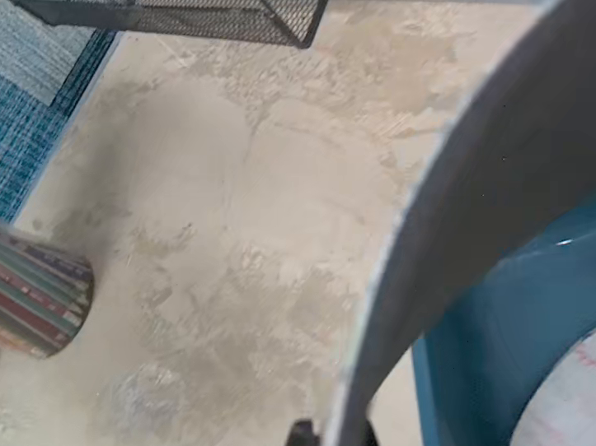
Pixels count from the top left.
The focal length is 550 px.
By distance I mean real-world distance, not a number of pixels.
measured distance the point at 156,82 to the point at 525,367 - 431 mm
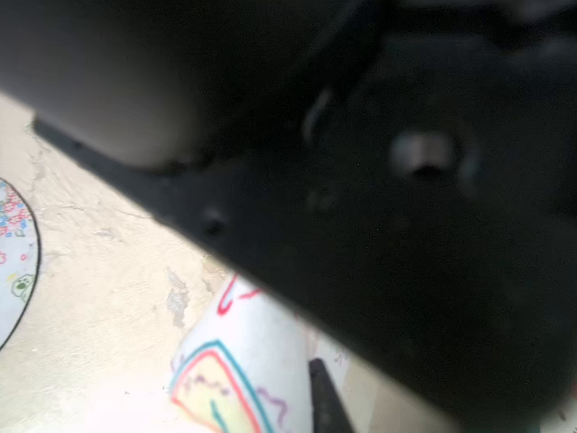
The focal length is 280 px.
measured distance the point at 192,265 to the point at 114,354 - 73 mm
